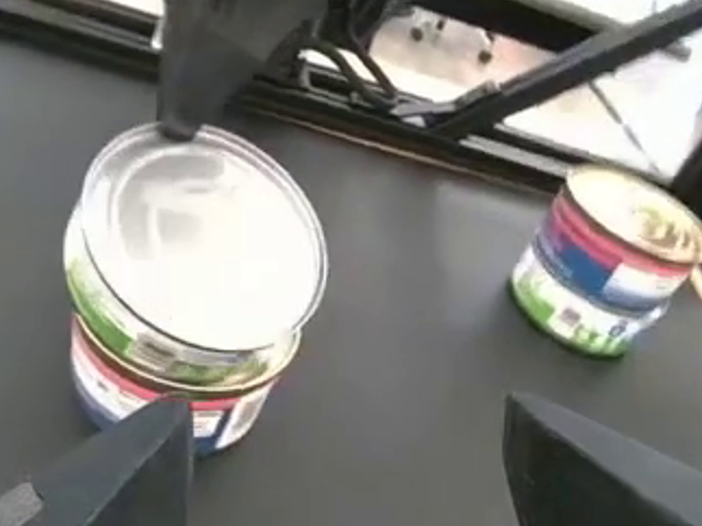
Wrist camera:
Q: To slip past the green-labelled tin at 592,329 without contact, should the gripper travel along the right or left part of the frame? Answer in JSON.
A: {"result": "left"}
Q: Would the green-labelled tin at 592,329 be on the left or right hand side of a person facing the camera head-on? Answer in JSON.
A: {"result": "left"}
